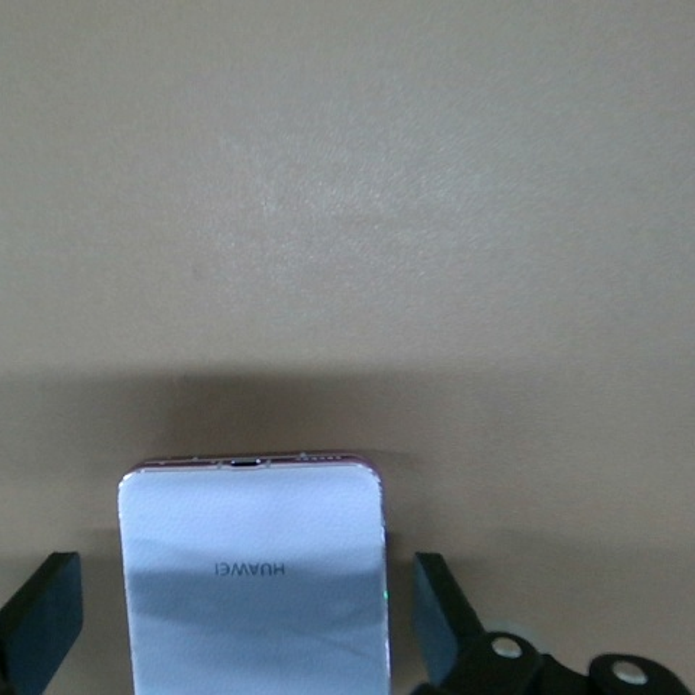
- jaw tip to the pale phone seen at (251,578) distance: 9 millimeters
